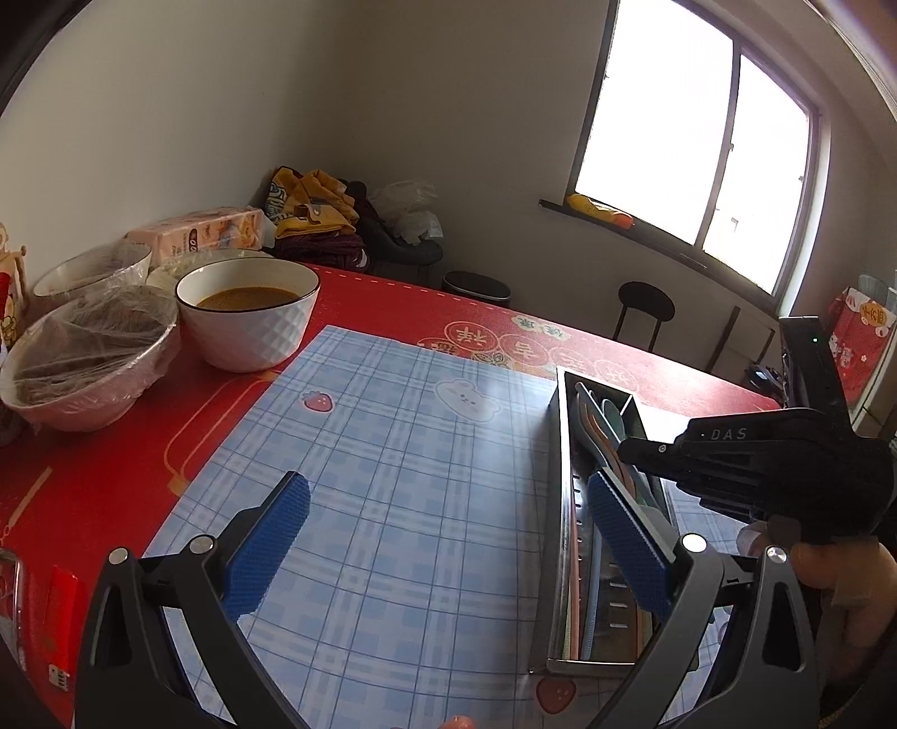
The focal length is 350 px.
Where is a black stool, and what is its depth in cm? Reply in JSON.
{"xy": [468, 284], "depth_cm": 109.0}
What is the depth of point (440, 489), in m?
0.23
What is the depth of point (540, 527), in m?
0.22
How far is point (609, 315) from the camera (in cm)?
124.4
